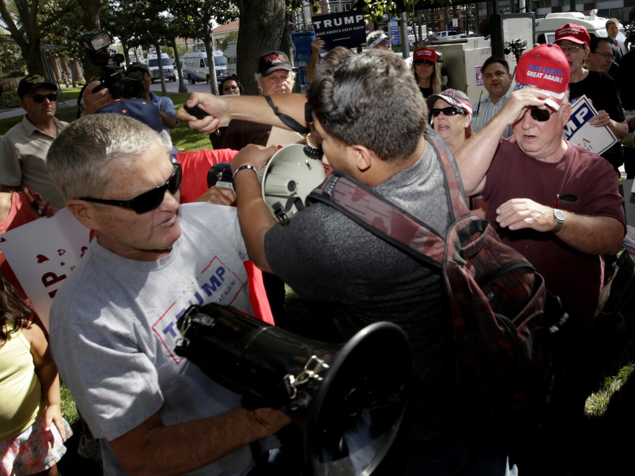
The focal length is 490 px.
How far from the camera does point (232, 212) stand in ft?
6.13

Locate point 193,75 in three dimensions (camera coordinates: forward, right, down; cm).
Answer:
(3715, -940, -1228)

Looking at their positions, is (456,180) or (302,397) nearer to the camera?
(302,397)

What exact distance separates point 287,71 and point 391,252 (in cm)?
400

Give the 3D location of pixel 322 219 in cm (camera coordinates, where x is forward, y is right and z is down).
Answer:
(126, 1, -5)

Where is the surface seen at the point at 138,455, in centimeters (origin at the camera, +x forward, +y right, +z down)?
(133, -48, 59)

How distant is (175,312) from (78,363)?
316 millimetres

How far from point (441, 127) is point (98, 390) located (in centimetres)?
293

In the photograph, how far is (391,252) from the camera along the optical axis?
126 centimetres

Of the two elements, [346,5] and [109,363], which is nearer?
[109,363]

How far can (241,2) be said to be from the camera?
25.0 feet

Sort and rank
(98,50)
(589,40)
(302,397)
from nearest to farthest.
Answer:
(302,397) < (98,50) < (589,40)

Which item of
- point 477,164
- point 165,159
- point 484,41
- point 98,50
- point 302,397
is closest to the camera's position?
point 302,397

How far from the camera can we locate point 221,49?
56.7m

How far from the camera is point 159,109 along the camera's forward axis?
558cm

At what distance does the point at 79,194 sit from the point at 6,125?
21.1 metres

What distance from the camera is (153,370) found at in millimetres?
1412

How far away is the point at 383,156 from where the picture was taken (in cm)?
131

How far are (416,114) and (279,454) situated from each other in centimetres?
135

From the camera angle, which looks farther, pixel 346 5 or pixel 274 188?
pixel 346 5

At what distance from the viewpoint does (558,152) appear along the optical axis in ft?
7.73

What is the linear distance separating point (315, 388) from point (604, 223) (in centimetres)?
165

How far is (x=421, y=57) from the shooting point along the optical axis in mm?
5779
